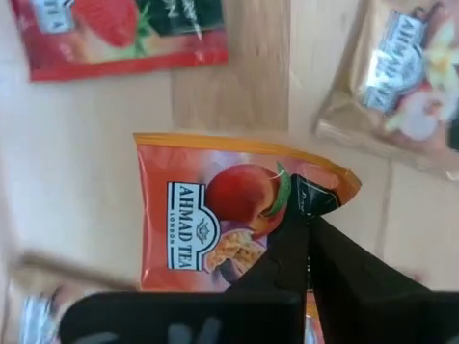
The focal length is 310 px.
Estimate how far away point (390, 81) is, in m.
0.114
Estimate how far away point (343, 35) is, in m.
0.114
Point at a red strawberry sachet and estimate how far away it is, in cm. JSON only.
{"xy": [93, 36], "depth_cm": 11.3}
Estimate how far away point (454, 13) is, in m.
0.108
